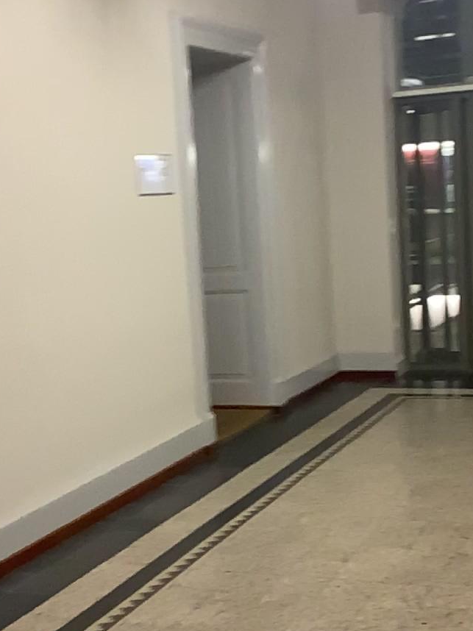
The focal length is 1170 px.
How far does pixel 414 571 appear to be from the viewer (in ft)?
14.7

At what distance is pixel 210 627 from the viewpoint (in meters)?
4.07

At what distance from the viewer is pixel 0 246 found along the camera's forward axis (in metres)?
4.89

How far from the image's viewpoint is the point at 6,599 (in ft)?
14.7

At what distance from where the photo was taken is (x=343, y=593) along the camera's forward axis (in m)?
4.31
